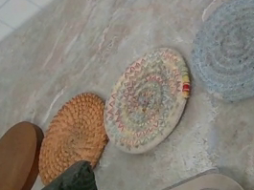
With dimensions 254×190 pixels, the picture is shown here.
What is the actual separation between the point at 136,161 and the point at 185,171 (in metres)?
0.06

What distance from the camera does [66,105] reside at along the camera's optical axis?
18.11 inches

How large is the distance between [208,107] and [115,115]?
0.11 meters

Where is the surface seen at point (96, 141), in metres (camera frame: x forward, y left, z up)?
(0.396, 0.029, -0.046)

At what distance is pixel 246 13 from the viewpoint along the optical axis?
31.5cm

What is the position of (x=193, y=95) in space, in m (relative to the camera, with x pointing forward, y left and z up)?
(0.331, -0.059, 0.000)

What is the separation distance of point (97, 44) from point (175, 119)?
0.20 meters

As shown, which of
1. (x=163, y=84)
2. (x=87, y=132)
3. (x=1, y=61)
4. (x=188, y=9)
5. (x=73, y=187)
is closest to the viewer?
(x=73, y=187)

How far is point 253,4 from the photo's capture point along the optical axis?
12.27 inches

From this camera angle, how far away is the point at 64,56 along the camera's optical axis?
0.53 m

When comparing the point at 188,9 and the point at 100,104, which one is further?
the point at 100,104

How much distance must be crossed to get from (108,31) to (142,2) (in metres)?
0.06

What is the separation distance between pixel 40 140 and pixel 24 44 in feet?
0.75

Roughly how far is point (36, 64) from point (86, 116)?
0.626 ft

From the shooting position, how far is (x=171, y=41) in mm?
382

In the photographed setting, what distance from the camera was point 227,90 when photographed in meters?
0.30

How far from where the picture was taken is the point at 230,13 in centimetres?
32.8

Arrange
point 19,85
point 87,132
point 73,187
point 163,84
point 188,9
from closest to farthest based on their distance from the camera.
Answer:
point 73,187 < point 163,84 < point 188,9 < point 87,132 < point 19,85

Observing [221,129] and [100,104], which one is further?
[100,104]

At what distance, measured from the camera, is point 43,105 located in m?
0.51

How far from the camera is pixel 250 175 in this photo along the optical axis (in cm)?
26.4

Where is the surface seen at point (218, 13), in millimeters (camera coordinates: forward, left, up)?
(339, -86, 77)

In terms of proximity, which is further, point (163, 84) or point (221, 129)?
point (163, 84)
